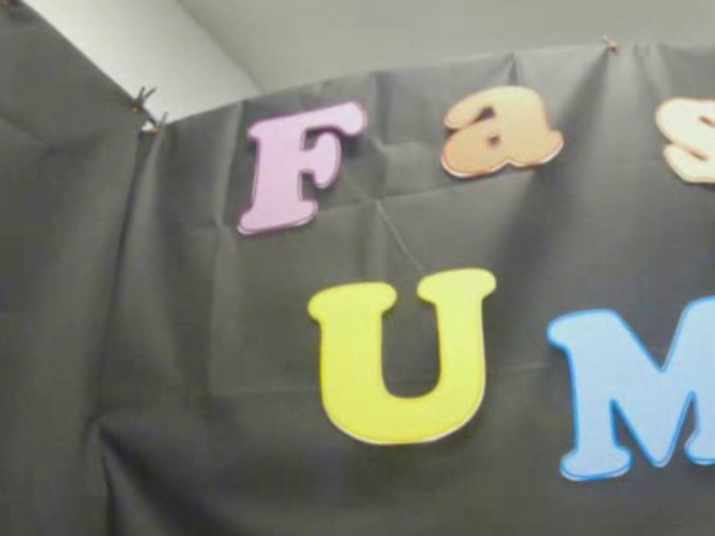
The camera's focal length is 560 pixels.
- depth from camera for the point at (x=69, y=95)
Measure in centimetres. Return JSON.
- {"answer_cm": 132.8}
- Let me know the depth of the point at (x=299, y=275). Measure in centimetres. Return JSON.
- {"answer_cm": 111.9}
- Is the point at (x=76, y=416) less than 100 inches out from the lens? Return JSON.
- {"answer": true}
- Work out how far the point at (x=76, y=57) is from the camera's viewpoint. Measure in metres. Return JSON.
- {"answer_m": 1.372}
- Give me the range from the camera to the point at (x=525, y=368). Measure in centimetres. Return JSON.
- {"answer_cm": 88.5}
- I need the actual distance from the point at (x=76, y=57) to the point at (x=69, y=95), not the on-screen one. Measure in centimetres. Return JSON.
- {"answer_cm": 16.8}
